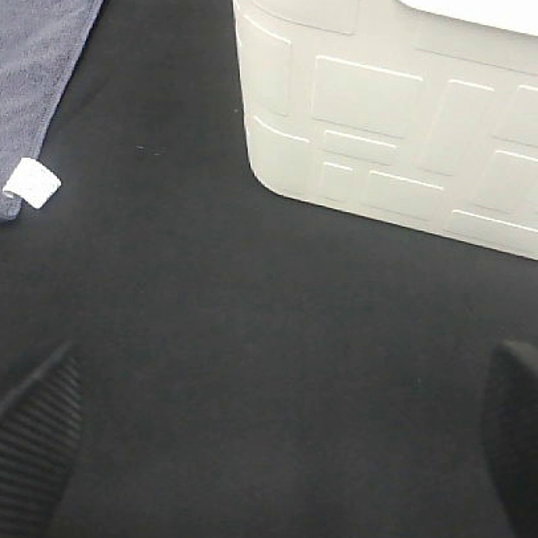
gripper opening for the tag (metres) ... 0.027
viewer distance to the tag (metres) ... 0.387
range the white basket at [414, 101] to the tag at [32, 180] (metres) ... 0.227
